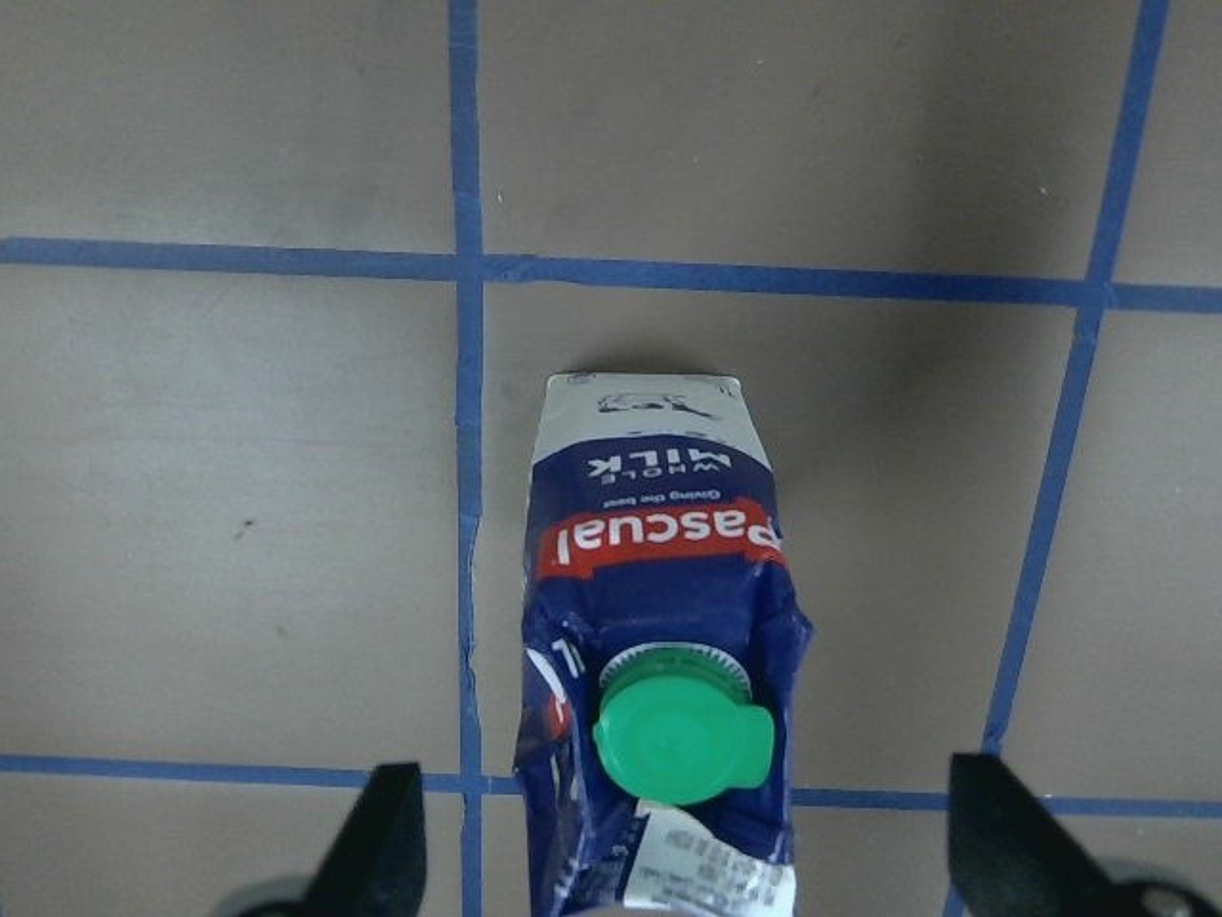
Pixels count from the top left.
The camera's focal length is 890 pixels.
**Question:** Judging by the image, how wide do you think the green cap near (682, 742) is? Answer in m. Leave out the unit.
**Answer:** 0.035

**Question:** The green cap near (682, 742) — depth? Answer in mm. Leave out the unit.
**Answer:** 176

